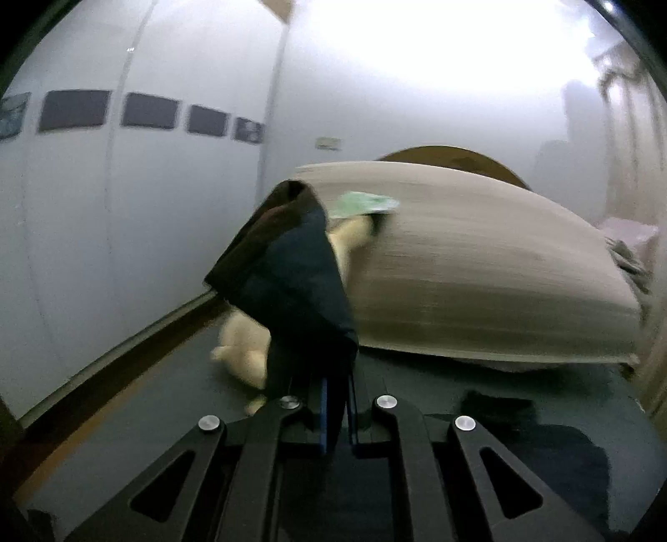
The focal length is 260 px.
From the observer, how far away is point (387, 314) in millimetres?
540

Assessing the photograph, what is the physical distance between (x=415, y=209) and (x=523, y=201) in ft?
1.179

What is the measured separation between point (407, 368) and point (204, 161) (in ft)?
3.963

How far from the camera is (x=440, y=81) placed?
116.6 centimetres

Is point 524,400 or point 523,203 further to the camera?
point 523,203

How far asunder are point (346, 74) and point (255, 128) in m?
0.691

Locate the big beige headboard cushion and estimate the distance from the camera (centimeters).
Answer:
(480,267), 49.6 centimeters

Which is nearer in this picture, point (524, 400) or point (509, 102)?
point (524, 400)

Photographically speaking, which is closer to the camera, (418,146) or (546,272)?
(546,272)

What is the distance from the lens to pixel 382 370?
19.13 inches

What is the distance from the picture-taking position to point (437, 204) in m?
0.601

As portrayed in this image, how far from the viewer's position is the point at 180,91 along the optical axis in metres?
0.686

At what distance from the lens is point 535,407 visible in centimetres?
38.2

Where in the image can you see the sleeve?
(292, 267)

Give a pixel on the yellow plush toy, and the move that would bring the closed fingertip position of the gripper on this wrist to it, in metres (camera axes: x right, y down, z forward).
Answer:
(246, 346), offset (-0.126, 0.057, 0.215)

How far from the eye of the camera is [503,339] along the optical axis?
447 mm

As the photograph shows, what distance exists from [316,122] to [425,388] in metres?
1.573

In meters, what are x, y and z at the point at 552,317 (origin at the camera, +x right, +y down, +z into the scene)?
(0.484, 0.076, 0.411)

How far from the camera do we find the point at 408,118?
1314 millimetres

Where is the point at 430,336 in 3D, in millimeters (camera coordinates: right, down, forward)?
(203, 114, 509)
